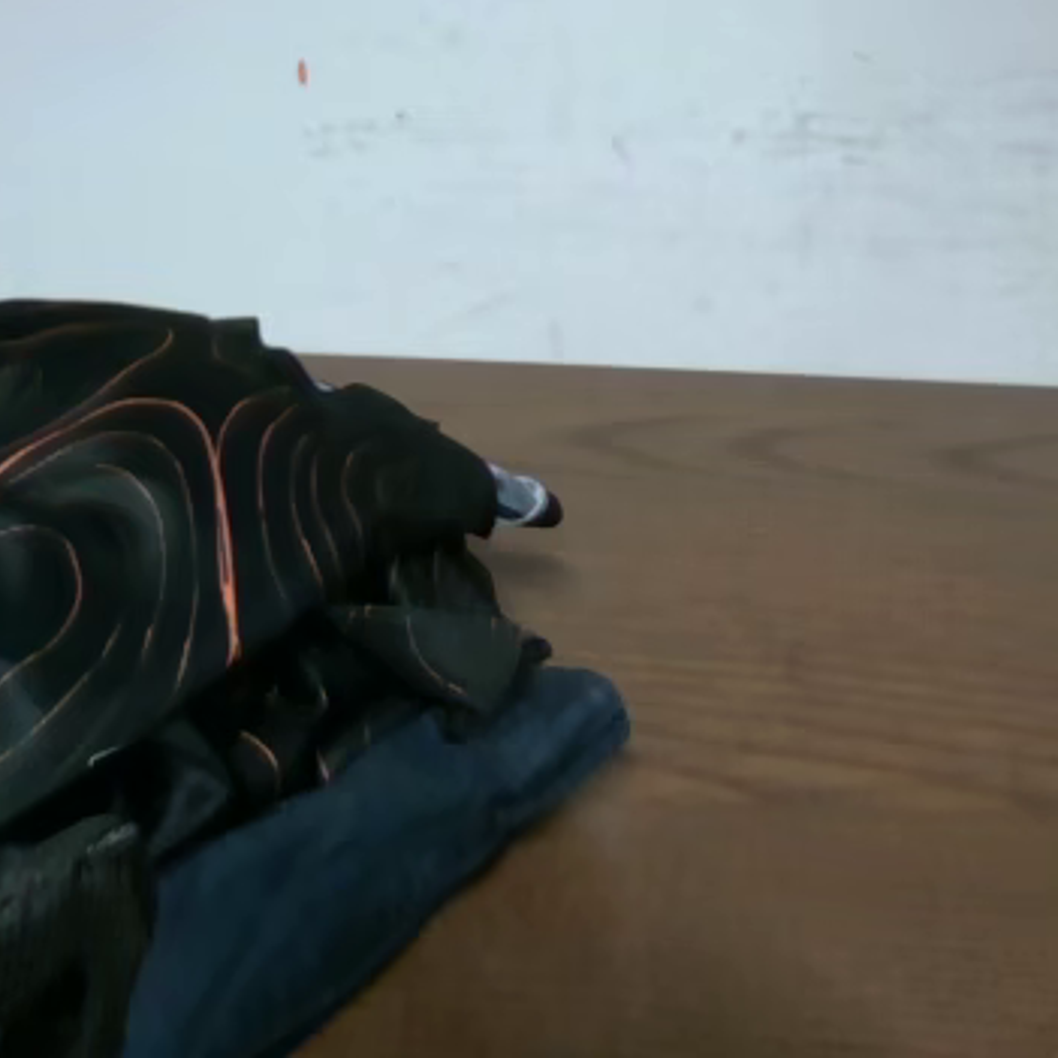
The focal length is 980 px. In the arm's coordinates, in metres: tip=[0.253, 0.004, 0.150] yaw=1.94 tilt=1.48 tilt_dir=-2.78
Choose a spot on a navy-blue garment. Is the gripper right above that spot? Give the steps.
Navy-blue garment: at (293, 905)
Going straight down, the gripper lands: below the image
Gap right in the image: about -0.068 m
Gap up in the image: about 0.084 m
Image right, in the arm's axes = (cos(yaw), sin(yaw)) = (cos(1.94), sin(1.94)) = (-0.361, 0.933)
Image up, in the arm's axes = (-sin(yaw), cos(yaw)) = (-0.933, -0.361)
Move = gap right * image right + gap up * image up = -0.068 * (-0.361, 0.933) + 0.084 * (-0.933, -0.361) = (-0.054, -0.094) m
New position = tip + move = (0.253, 0.004) + (-0.054, -0.094) = (0.199, -0.090) m
Length of the move = sqrt((-0.054)^2 + (-0.094)^2) = 0.108 m
Lined up (within 0.02 m)? 0.108 >= 0.02, so no
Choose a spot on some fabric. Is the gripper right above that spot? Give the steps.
Fabric: at (64, 571)
Going straight down, the gripper lands: below the image
Gap right in the image: about -0.118 m
Gap up in the image: about 0.113 m
Image right, in the arm's axes = (cos(yaw), sin(yaw)) = (cos(1.94), sin(1.94)) = (-0.361, 0.933)
Image up, in the arm's axes = (-sin(yaw), cos(yaw)) = (-0.933, -0.361)
Move = gap right * image right + gap up * image up = -0.118 * (-0.361, 0.933) + 0.113 * (-0.933, -0.361) = (-0.063, -0.151) m
New position = tip + move = (0.253, 0.004) + (-0.063, -0.151) = (0.190, -0.147) m
Length of the move = sqrt((-0.063)^2 + (-0.151)^2) = 0.164 m
Lined up (within 0.02 m)? 0.164 >= 0.02, so no
